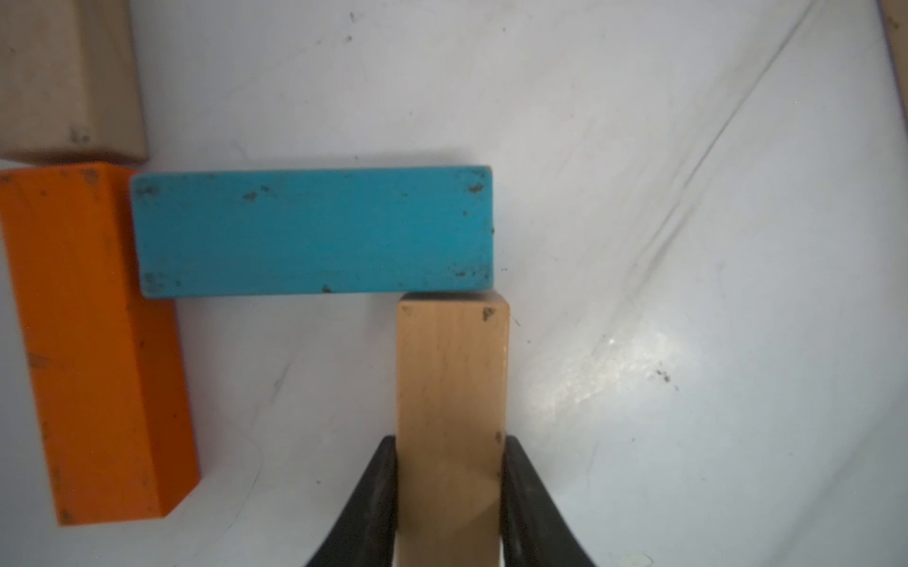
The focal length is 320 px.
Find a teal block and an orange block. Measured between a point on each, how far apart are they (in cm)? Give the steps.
Teal block: pixel (315, 230), depth ≈ 7.8 cm
Orange block: pixel (98, 344), depth ≈ 8.1 cm
Gap across the image ≈ 6.3 cm
Depth gap = 8.1 - 7.8 = 0.3 cm
Total distance = √(gap across the image² + depth gap²) = √(6.3² + 0.3²) = 6.3 cm
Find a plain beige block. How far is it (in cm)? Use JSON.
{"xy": [452, 392], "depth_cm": 7.7}
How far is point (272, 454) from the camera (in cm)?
9.9
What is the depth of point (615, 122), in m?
0.089
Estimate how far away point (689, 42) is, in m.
0.087
